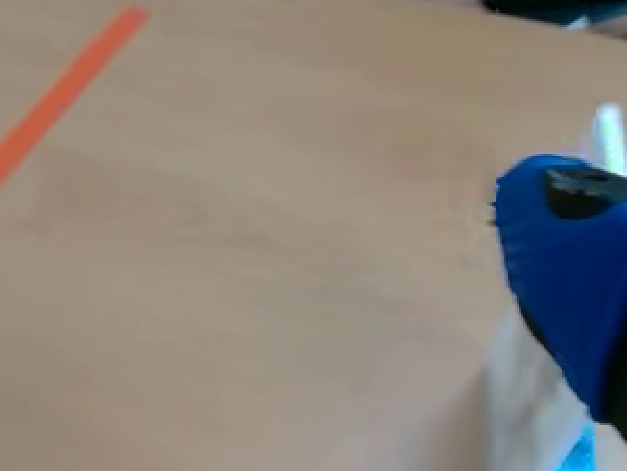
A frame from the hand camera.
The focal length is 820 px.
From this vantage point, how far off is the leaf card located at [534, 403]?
31 centimeters
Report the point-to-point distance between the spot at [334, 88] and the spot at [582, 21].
42 centimeters
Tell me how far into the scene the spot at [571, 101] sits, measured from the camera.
56 centimeters
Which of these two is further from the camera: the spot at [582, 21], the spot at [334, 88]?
the spot at [582, 21]
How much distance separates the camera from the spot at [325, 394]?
38 centimeters
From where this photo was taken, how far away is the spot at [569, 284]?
10 centimeters
